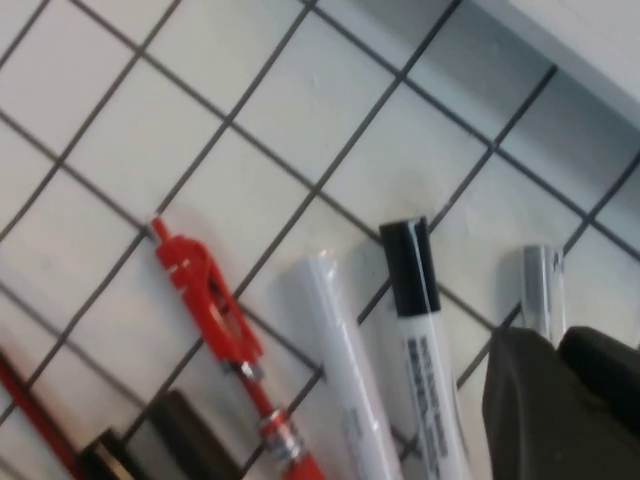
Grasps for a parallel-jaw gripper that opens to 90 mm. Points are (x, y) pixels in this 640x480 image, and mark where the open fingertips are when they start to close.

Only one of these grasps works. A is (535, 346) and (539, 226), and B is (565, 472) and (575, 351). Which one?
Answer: A

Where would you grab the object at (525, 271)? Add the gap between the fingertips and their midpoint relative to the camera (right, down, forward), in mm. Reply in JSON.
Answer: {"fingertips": [[537, 377], [543, 195]], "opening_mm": 60, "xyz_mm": [74, 12, 201]}

